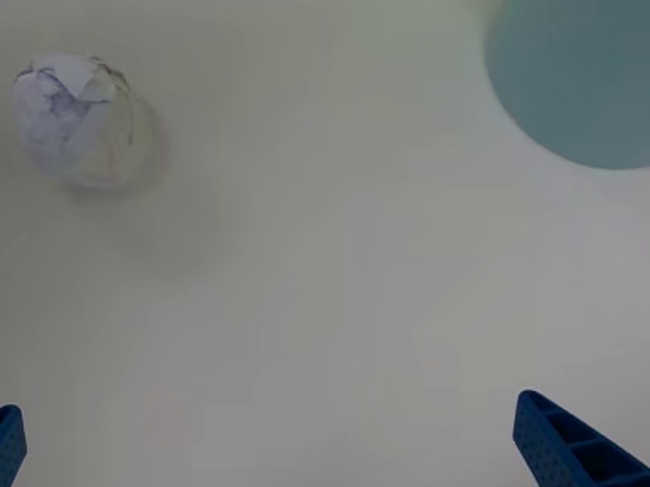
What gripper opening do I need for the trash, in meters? 0.085
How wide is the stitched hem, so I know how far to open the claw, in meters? not in view
